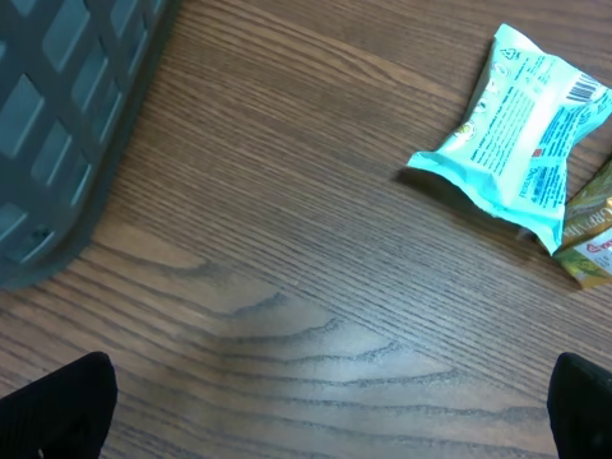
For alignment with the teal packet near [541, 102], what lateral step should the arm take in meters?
Right by 0.120 metres

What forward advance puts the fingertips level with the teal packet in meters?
0.167 metres

